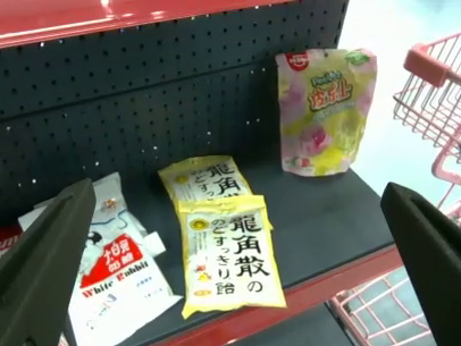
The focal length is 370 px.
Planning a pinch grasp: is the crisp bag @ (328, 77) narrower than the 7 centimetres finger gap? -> no
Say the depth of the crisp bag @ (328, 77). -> 58.6 centimetres
